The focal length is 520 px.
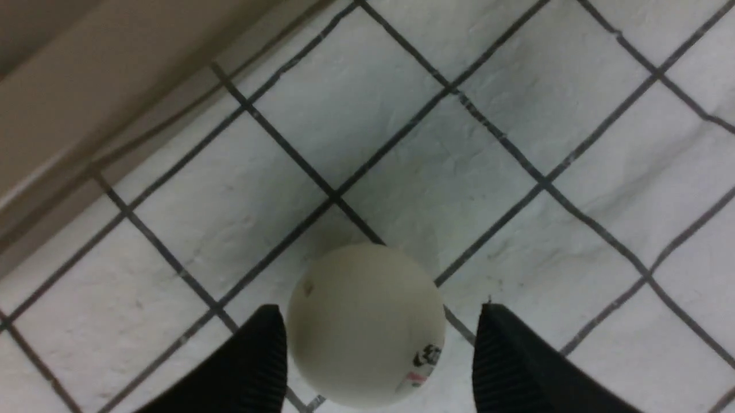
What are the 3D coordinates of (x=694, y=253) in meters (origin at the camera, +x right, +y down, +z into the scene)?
(0.091, 0.012, 0.147)

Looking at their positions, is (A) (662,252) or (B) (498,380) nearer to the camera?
(B) (498,380)

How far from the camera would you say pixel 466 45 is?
15.5cm

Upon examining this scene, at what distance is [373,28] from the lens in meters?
0.15

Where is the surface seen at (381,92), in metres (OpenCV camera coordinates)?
(0.003, -0.036, 0.153)

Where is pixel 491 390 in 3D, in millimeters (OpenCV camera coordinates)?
(25, 36, 105)

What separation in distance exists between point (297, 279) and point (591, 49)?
0.11m

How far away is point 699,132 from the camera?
0.495 feet

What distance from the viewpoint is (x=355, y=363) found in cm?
11.2

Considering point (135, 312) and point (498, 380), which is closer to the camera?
point (498, 380)

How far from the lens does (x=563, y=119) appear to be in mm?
152

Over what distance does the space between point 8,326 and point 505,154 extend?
0.15m

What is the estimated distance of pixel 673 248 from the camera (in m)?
0.15

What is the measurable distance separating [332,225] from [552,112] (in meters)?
0.07

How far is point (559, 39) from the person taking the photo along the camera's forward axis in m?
0.15

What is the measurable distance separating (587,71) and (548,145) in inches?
1.01

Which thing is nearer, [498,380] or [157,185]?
[498,380]

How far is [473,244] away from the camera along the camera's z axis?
0.485 feet

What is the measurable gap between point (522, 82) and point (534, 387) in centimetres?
9.8

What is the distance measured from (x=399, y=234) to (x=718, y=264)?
0.09m

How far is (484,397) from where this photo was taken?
110 millimetres
